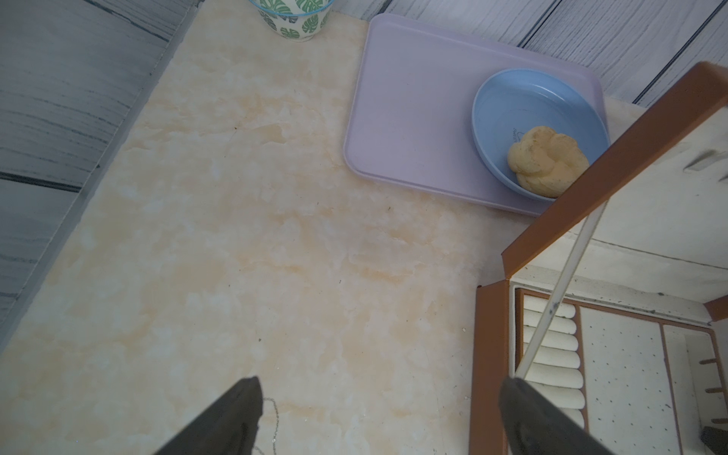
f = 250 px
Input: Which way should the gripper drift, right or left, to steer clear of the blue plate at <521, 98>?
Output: left
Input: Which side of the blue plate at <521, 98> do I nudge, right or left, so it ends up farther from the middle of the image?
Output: left
